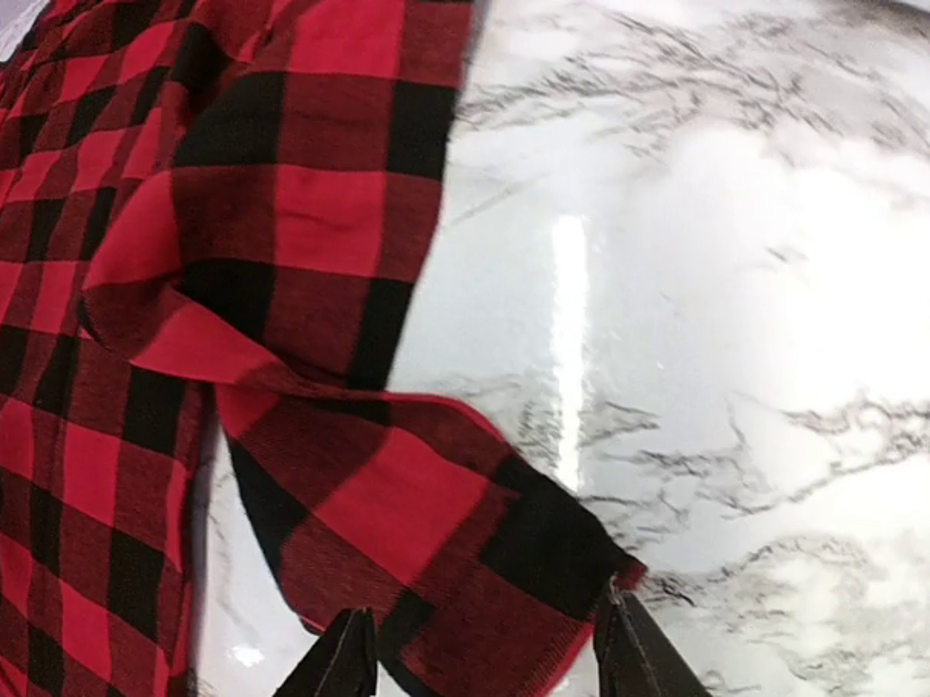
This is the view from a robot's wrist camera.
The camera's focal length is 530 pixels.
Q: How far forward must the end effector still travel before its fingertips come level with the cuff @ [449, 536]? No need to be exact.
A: Measured along the approach axis, the fingertips are short of the cuff @ [449, 536] by 4 cm.
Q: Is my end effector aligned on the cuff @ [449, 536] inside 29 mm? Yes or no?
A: yes
